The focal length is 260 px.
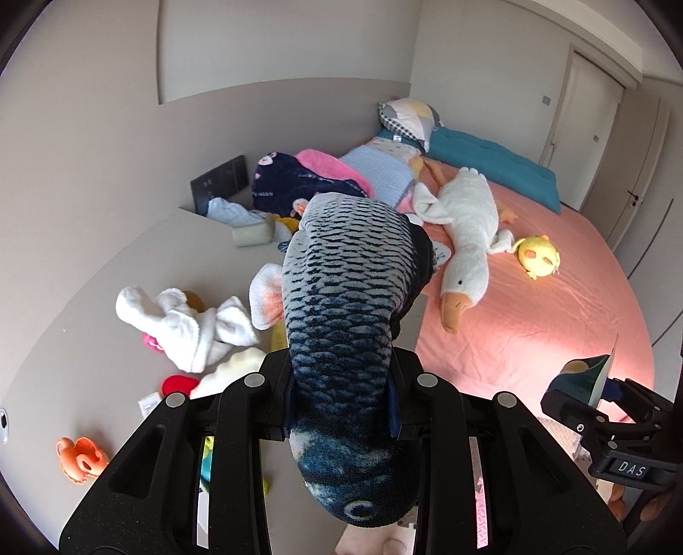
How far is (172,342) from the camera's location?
0.643ft

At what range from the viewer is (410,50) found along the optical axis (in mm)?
1721

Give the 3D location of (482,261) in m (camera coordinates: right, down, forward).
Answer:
(0.418, -0.030, 0.713)

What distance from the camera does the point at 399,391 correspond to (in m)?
0.075

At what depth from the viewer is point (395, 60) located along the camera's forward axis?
4.725ft

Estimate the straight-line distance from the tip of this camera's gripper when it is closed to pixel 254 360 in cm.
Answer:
11.1

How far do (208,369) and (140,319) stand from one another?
0.297 ft

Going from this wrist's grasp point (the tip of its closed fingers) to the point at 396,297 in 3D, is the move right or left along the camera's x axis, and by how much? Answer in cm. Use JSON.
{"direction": "right", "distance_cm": 1.9}

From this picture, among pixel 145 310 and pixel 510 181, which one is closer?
pixel 145 310

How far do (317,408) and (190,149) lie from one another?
1.769 feet

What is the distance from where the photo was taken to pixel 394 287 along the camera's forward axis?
0.092m

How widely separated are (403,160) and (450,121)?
161.0 cm

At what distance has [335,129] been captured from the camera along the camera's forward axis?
39.63 inches

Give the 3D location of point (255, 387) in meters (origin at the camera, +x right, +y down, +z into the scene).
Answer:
(-0.027, 0.036, 0.073)

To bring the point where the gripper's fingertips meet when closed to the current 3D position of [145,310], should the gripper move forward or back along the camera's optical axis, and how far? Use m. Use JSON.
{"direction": "forward", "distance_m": 0.069}

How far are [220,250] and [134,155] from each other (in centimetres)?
24.2

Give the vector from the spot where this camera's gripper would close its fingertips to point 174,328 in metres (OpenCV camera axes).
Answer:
(-0.151, 0.016, 0.069)

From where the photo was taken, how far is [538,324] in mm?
686

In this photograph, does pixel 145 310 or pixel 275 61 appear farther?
pixel 275 61

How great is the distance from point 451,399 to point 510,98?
9.832 ft

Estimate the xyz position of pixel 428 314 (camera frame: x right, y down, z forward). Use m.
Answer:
(0.250, 0.123, 0.735)

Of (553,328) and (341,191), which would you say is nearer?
(341,191)

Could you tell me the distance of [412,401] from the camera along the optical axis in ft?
0.236

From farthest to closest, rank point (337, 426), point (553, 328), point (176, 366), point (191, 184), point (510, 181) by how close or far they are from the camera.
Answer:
1. point (510, 181)
2. point (553, 328)
3. point (191, 184)
4. point (176, 366)
5. point (337, 426)

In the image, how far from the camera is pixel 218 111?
440 millimetres

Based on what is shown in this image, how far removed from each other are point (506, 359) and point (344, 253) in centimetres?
86.9

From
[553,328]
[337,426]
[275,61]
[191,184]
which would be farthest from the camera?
[553,328]
